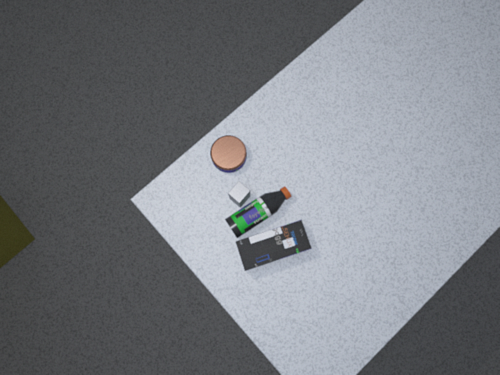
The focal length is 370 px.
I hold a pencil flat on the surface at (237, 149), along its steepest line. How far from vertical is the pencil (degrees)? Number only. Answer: 90
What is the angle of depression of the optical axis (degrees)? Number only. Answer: 79
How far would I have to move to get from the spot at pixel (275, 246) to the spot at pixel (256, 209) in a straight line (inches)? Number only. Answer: 3.5
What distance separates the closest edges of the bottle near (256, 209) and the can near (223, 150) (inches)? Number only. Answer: 3.3
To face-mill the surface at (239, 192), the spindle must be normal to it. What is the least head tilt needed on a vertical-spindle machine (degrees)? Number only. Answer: 0
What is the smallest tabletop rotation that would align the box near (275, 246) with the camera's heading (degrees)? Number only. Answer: 72
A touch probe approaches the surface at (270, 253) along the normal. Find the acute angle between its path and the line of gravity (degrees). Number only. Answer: 0
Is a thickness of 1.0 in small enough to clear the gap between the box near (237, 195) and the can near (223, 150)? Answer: Yes.
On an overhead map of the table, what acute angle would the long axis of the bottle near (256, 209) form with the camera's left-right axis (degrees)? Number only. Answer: 33
